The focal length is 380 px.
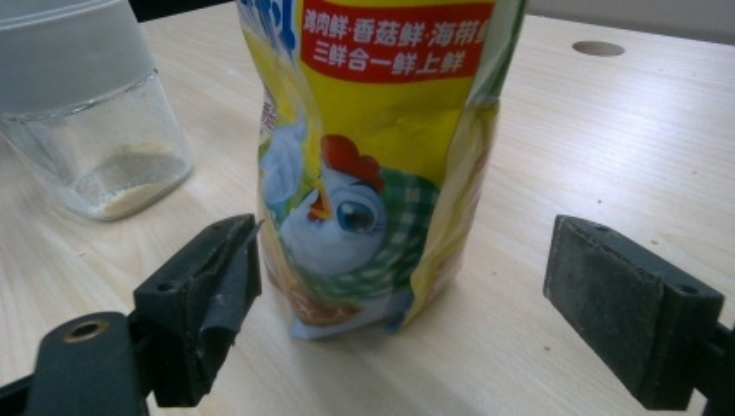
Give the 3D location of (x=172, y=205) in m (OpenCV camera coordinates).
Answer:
(-0.115, -0.001, 0.222)

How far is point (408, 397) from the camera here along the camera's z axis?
0.131 metres

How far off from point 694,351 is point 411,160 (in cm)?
6.0

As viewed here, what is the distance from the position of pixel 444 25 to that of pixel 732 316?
174mm

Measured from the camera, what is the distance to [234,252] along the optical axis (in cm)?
8.2

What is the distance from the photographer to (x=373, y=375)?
0.138m

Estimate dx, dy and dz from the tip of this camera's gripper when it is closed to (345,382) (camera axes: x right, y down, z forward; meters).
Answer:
(-0.016, 0.057, 0.024)

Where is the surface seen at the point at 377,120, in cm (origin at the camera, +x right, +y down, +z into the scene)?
(0.2, -1.7, 7.3)

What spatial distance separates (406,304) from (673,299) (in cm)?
7.6

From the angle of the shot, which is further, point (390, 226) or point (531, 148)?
point (531, 148)

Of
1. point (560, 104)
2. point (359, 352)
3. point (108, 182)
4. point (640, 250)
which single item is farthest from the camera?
point (560, 104)

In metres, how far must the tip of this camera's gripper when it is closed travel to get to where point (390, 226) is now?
0.022

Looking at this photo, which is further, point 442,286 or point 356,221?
point 442,286

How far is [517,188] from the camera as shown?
0.705ft

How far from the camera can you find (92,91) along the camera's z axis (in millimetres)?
174

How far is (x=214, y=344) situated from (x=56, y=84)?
16.5 cm

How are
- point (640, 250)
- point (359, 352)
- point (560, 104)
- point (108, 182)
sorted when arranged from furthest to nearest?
point (560, 104) > point (108, 182) > point (359, 352) > point (640, 250)

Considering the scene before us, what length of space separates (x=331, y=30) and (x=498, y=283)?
0.446 feet

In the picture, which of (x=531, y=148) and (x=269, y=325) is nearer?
(x=269, y=325)

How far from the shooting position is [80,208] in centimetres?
20.9

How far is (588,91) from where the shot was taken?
11.89 inches

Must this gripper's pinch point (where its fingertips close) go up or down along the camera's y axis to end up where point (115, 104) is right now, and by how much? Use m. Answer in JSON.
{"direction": "up", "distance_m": 0.058}

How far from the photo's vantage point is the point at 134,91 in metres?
0.192

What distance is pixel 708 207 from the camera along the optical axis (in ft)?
0.639

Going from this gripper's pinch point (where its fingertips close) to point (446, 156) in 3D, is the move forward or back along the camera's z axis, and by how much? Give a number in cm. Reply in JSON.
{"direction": "back", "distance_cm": 3.4}

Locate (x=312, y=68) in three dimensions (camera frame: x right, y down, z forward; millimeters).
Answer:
(-10, -27, 73)

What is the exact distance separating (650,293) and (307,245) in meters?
0.078
